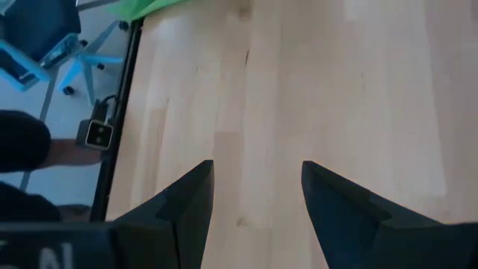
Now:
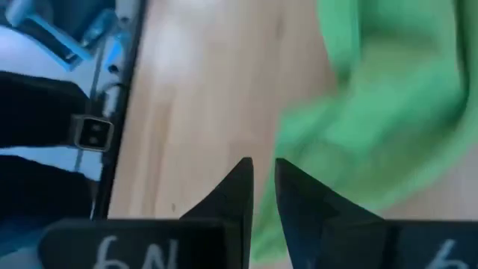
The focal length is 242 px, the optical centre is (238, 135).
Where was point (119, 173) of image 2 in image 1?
[119, 167]
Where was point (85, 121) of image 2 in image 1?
[92, 125]
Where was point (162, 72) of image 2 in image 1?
[156, 86]
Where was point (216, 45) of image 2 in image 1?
[200, 67]
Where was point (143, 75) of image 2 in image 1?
[138, 89]
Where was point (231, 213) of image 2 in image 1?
on the gripper
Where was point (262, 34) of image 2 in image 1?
[234, 60]
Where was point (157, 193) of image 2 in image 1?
[157, 177]
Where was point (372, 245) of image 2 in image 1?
on the gripper
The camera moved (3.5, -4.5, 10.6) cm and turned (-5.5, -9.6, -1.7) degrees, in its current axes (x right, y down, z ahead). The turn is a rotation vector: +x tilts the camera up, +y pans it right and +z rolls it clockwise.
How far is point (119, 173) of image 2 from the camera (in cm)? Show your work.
In image 1: (119, 167)
Lens distortion: small
Without the rotation = (119, 167) rotated by (5.5, 9.6, 1.7) degrees = (166, 140)
Shift in x = 166 - 119 = 47 px
Pixels from centre = 166 - 238 = -72 px
Depth = (focal length × move right - pixels from centre × move ahead) / shift = (242 × 3.5 - (-72) × 10.6) / 47 = (847 - (-763.2)) / 47 = 1610.2 / 47 = 34.3 cm
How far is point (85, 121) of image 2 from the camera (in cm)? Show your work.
In image 1: (92, 125)
Lens distortion: small
Without the rotation = (92, 125) rotated by (5.5, 9.6, 1.7) degrees = (142, 100)
Shift in x = 142 - 85 = 57 px
Pixels from centre = 142 - 238 = -96 px
Depth = (focal length × move right - pixels from centre × move ahead) / shift = (242 × 3.5 - (-96) × 10.6) / 57 = (847 - (-1017.6)) / 57 = 1864.6 / 57 = 32.7 cm
